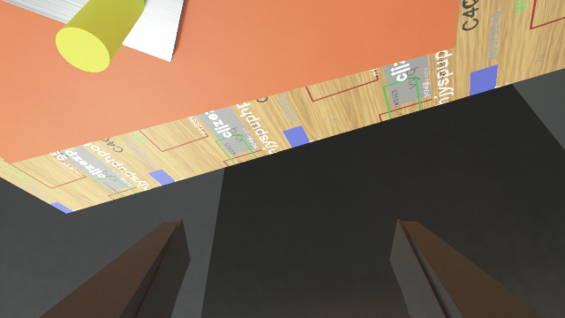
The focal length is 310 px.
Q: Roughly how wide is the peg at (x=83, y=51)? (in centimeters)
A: 2 cm
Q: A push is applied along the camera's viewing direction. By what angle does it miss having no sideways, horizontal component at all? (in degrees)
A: 49 deg
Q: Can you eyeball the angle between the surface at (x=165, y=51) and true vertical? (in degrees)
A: 90 deg
